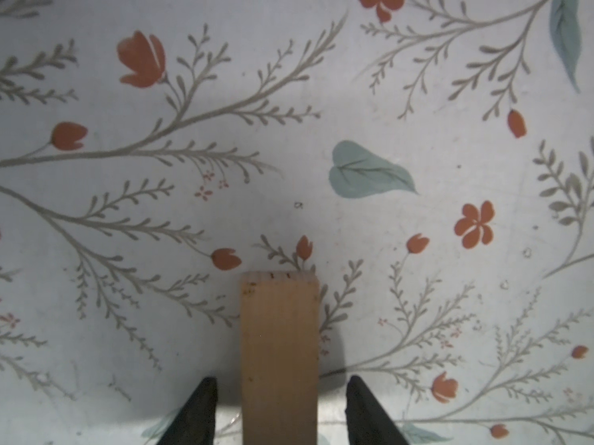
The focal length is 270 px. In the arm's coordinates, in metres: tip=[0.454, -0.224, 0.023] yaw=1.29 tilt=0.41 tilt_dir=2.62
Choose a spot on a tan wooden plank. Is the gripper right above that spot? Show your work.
Tan wooden plank: at (272, 396)
Going straight down, the gripper lands at: (279, 389)
Offset right in the picture ≈ -0.004 m
Offset up in the picture ≈ 0.006 m (as if seen from straight overhead; perspective puts the point's pixel below the landing spot)
Picture right, in the arm's axes = (cos(yaw), sin(yaw)) = (cos(1.29), sin(1.29)) = (0.277, 0.961)
Picture up, in the arm's axes = (-sin(yaw), cos(yaw)) = (-0.961, 0.277)
Move = offset right × picture right + offset up × picture up = -0.004 × (0.277, 0.961) + 0.006 × (-0.961, 0.277) = (-0.007, -0.002) m
New position = tip + move = (0.454, -0.224) + (-0.007, -0.002) = (0.447, -0.226) m
Distance to move = √((-0.007)² + (-0.002)²) = 0.007 m
Lined up (within 0.02 m)? 0.007 < 0.02, so yes
